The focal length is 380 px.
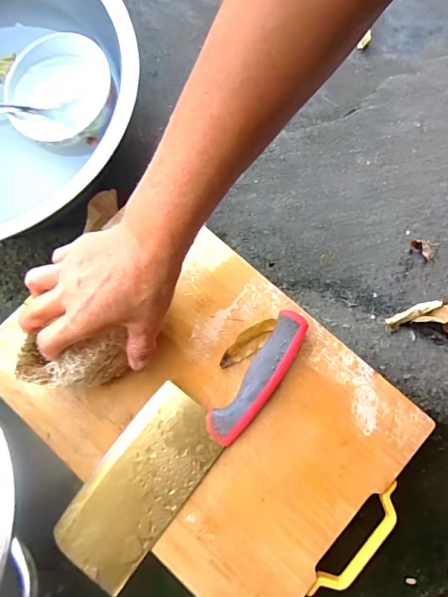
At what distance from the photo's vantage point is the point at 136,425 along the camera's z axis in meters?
0.364

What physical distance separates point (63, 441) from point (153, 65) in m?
0.463

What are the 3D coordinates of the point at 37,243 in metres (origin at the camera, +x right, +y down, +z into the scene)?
(-0.220, -0.065, 0.460)

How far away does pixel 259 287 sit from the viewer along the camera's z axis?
0.393 meters

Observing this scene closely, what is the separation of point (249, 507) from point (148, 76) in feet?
1.707

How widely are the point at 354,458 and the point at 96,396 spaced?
0.254 meters

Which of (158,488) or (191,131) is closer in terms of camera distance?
(191,131)

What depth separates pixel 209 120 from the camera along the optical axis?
197 millimetres

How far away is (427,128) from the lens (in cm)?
47.3

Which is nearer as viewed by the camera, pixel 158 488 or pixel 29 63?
pixel 158 488

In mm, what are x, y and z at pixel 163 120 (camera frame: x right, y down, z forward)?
(-76, -227, 490)

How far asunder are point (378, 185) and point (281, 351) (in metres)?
0.253

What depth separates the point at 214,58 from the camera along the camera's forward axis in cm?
18.4

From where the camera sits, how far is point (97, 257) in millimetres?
272

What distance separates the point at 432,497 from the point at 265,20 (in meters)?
0.439

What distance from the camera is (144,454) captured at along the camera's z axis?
36.0 cm

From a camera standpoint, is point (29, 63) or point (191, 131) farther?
point (29, 63)

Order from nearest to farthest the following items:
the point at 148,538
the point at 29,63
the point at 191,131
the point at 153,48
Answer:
the point at 191,131 < the point at 148,538 < the point at 29,63 < the point at 153,48

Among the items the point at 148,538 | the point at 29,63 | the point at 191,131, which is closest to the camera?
the point at 191,131

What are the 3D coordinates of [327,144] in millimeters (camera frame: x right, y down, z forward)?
(130, -193, 474)

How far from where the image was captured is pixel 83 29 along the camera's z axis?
1.483 feet

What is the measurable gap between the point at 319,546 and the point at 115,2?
1.871 feet

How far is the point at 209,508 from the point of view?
1.161 ft
